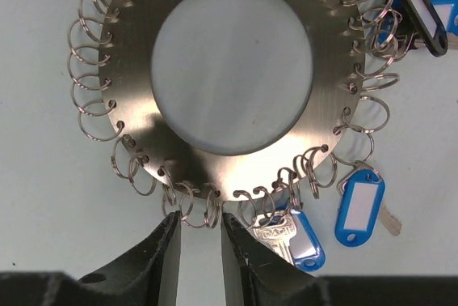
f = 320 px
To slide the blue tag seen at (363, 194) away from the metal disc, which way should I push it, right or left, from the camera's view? Right.
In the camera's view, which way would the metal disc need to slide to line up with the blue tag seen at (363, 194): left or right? Right.
